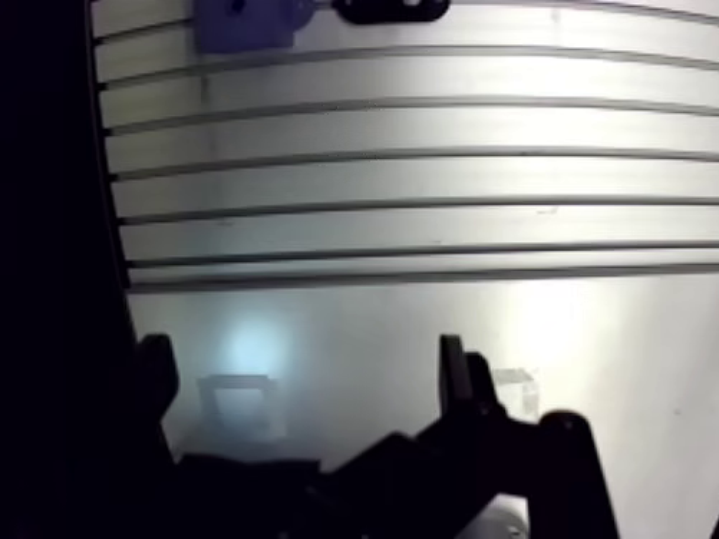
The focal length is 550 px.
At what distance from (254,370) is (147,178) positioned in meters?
0.245

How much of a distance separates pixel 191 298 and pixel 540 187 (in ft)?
1.268

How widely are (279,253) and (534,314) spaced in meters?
0.277

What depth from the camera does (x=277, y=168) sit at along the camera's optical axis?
53.8 centimetres

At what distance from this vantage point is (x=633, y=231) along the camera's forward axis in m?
0.531

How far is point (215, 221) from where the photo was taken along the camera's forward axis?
562 mm

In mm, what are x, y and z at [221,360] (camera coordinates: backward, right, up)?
(-610, -158, -103)

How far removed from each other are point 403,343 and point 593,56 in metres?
0.359

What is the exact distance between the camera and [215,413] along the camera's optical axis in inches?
25.09

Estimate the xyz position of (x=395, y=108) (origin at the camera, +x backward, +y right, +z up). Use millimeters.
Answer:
(-509, 33, 154)

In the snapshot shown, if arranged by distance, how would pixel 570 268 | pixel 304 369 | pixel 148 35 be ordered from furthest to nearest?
pixel 304 369, pixel 570 268, pixel 148 35

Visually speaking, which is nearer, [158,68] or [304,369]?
[158,68]

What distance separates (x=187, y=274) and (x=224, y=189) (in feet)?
0.351

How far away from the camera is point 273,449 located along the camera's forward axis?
0.651 meters

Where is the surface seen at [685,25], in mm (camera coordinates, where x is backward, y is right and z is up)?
(-448, 326, 254)

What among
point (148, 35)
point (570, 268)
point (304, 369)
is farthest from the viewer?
point (304, 369)

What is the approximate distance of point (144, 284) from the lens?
0.594 meters

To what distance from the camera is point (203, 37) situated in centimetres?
42.9

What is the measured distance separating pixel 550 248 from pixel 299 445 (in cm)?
37.3

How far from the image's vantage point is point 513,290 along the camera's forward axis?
0.555 meters

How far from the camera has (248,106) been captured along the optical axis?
1.698ft

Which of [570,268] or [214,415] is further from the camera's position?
[214,415]
